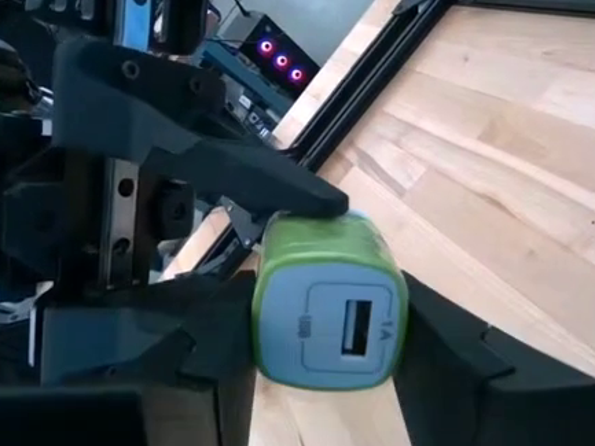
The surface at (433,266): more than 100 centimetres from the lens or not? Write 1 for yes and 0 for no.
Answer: 0
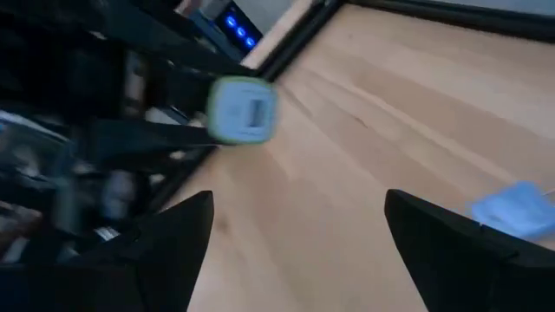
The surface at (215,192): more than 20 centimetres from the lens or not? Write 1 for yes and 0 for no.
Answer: 1
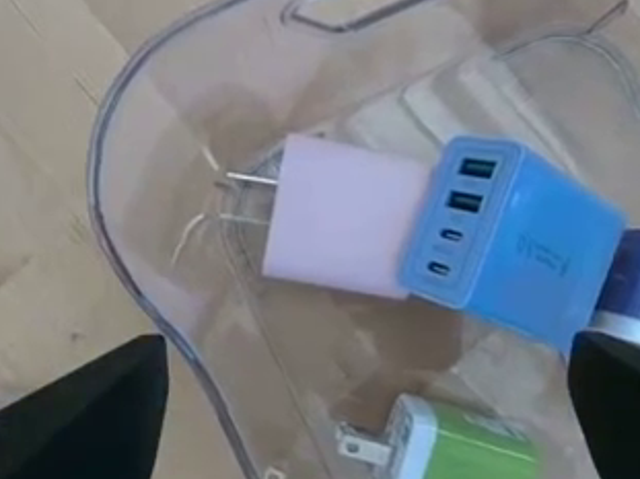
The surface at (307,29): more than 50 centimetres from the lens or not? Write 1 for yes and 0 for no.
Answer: 0
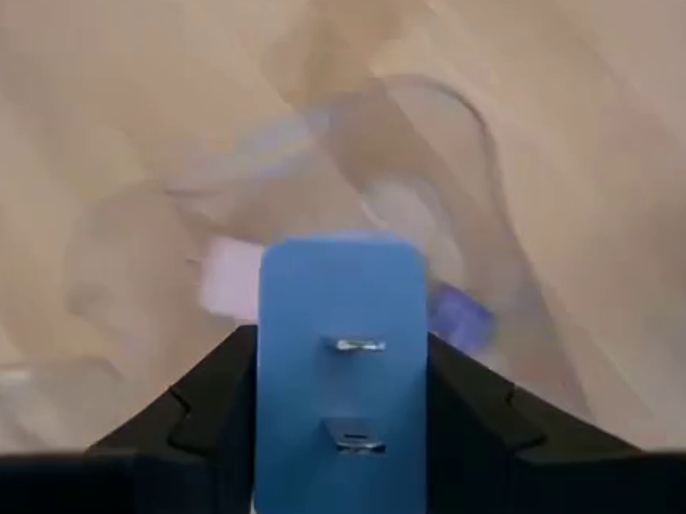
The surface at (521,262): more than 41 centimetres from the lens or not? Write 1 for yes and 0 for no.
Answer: 0
